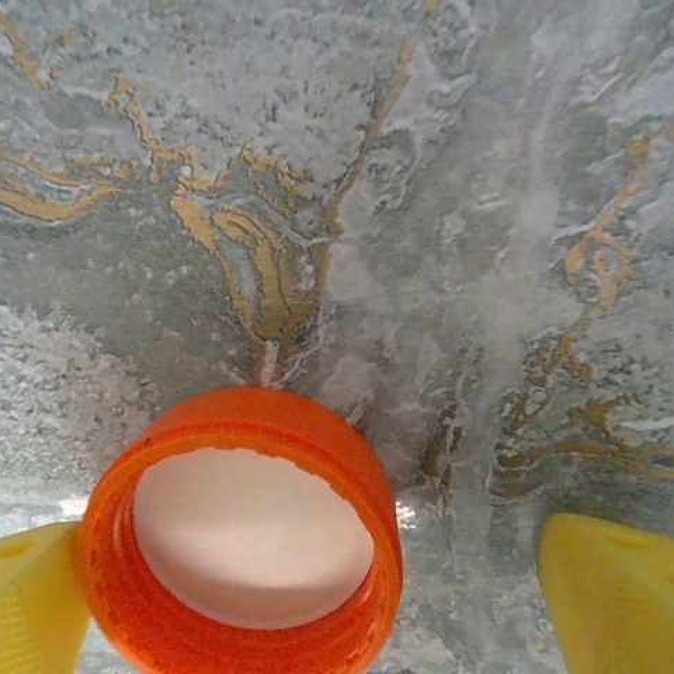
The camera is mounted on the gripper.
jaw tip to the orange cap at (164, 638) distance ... 3 cm
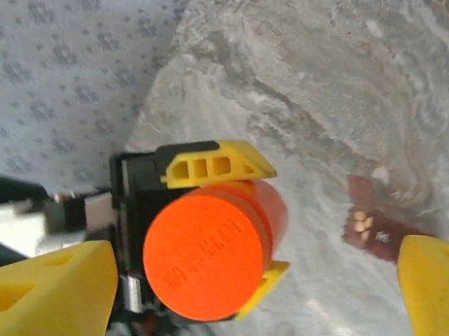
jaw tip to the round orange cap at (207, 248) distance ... 6 cm
